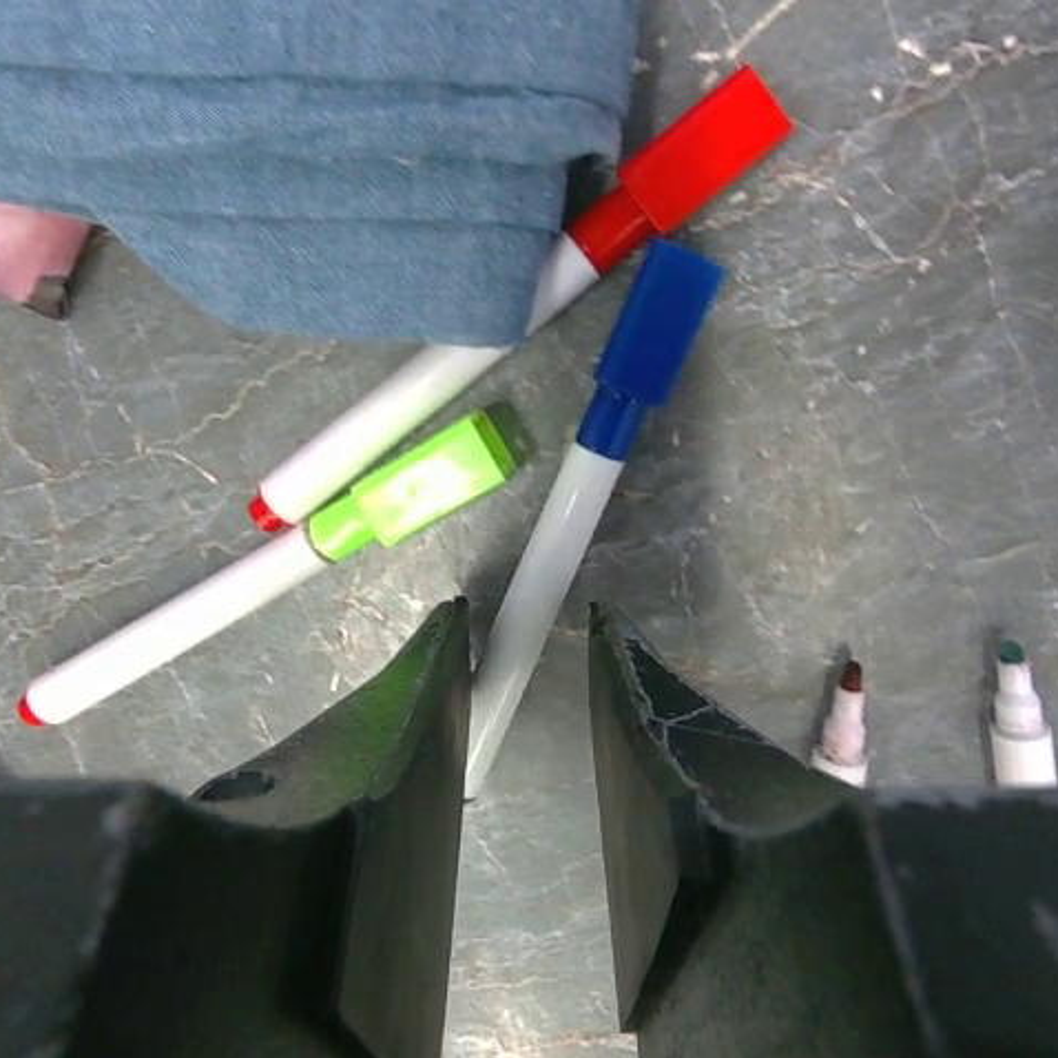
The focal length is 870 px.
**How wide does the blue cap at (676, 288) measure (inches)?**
approximately 0.4 inches

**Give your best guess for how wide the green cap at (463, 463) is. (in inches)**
approximately 0.5 inches

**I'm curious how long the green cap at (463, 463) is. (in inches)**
approximately 1.4 inches

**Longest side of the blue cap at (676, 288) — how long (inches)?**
approximately 1.3 inches

